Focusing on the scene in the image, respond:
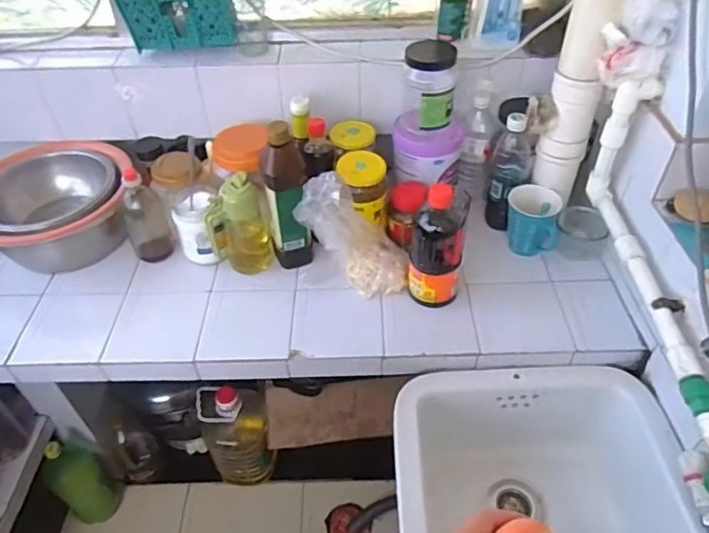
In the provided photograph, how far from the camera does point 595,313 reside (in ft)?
3.009

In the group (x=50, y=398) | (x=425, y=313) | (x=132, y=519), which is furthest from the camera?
(x=132, y=519)

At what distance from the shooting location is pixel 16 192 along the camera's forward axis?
1.001m

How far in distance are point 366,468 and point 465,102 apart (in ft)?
3.099

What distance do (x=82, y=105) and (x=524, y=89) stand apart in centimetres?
82.4

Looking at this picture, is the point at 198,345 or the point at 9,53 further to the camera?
the point at 9,53

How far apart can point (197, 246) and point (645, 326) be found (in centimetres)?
76.6

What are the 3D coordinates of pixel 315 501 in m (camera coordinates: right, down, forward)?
(-0.099, 0.597, 1.389)

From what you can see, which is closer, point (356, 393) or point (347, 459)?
point (356, 393)

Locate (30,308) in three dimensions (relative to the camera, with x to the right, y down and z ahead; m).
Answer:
(-0.565, 0.073, 0.952)

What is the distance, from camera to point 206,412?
124.7cm

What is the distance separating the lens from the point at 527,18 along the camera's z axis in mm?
957

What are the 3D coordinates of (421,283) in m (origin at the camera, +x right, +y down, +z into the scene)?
(0.111, 0.029, 0.902)

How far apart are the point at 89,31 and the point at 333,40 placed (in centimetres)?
44.5

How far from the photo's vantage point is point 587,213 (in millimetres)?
1024

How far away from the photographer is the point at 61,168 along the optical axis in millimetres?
1036

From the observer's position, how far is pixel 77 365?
0.896m

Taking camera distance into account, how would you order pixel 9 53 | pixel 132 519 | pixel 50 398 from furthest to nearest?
pixel 132 519, pixel 50 398, pixel 9 53

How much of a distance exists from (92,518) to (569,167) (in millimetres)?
1356

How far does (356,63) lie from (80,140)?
55.0 cm

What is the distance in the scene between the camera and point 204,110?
1.041 meters

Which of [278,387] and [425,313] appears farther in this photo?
[278,387]

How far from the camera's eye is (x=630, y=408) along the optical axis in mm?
829
